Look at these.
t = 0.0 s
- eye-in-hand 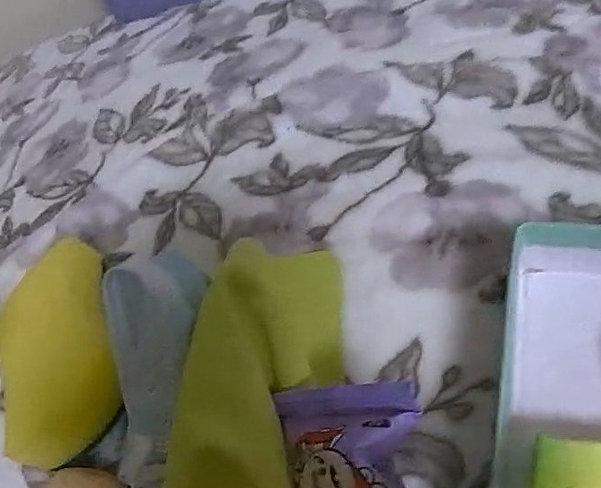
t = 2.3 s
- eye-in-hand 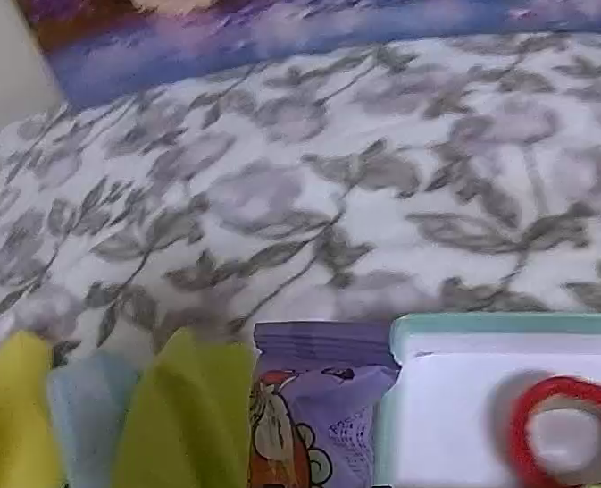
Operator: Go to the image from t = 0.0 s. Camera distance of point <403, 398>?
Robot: around 15.1cm
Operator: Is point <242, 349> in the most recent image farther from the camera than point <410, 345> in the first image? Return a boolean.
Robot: true
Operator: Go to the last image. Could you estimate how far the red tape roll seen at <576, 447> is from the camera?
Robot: around 19.2cm
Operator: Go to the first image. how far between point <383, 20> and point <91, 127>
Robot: around 21.7cm
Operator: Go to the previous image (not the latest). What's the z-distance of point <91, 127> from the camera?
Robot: around 38.1cm
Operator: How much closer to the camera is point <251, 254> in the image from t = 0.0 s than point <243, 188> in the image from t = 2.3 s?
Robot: 9.7cm
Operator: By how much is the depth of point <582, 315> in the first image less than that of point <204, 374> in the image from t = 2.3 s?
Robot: 6.5cm
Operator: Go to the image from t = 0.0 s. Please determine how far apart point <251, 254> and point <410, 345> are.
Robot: around 7.5cm
